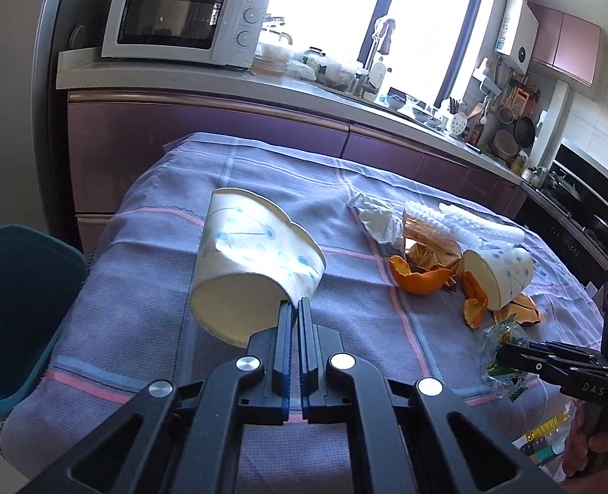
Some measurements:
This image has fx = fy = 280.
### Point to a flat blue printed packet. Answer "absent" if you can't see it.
absent

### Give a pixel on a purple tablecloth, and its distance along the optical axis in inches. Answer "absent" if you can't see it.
(152, 306), 6.1 inches

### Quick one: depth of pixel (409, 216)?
11.7 inches.

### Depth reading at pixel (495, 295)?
9.9 inches.

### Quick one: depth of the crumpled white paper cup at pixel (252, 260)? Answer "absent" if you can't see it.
5.1 inches.

